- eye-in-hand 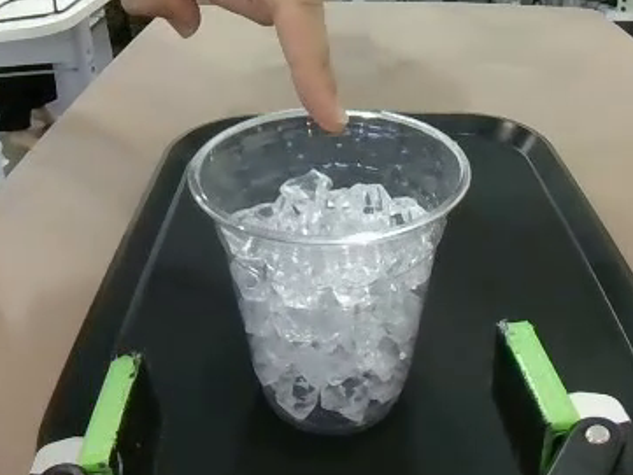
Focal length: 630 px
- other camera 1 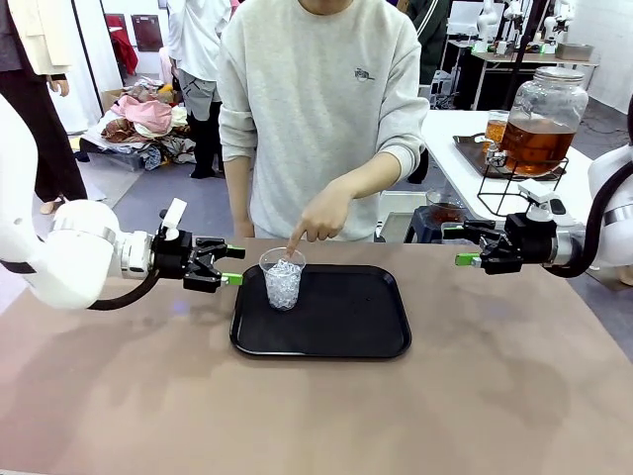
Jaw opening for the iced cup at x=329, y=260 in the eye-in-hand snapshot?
Looks like 7.4cm.
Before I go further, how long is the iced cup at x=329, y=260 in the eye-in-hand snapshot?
Probably 10.5cm.
